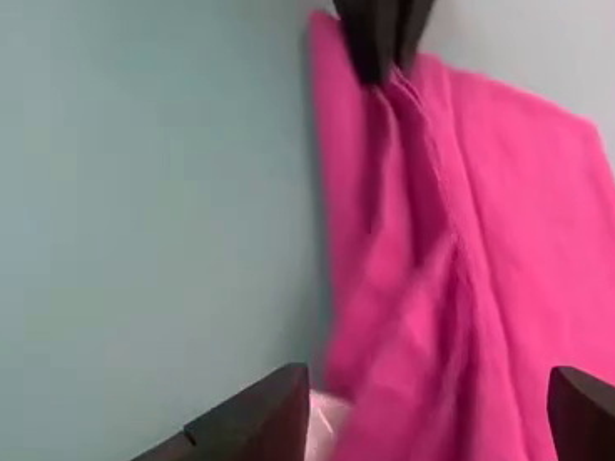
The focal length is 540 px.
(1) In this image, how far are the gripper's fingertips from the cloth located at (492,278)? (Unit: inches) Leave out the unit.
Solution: 4.5
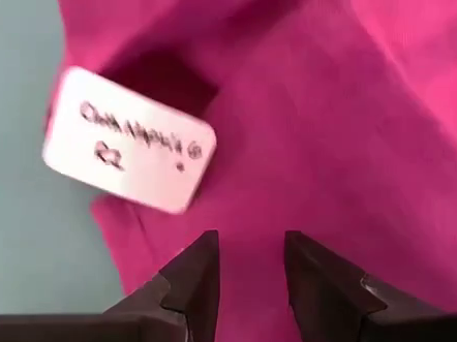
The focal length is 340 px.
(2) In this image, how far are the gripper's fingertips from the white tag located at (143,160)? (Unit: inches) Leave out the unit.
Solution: 1.8
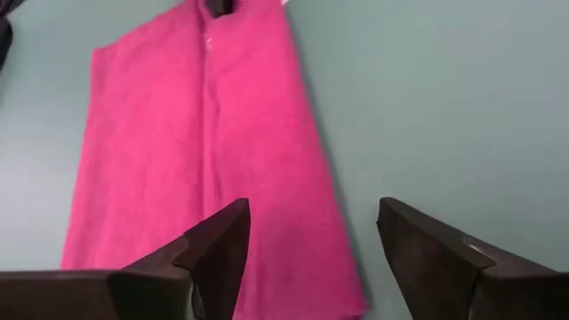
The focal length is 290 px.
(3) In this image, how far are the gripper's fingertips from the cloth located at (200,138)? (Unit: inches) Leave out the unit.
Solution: 3.2
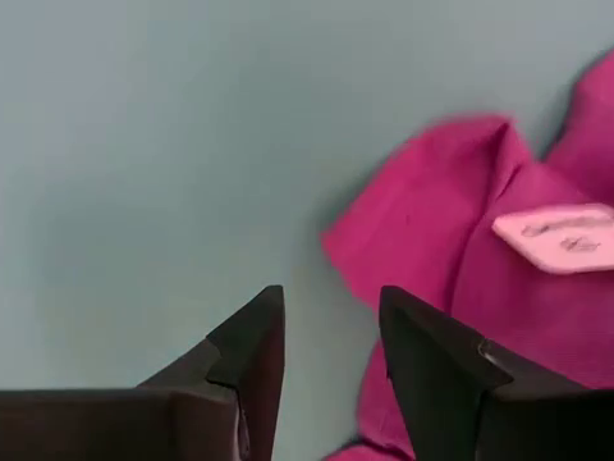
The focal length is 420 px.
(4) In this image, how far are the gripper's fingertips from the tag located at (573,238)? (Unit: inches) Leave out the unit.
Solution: 5.3
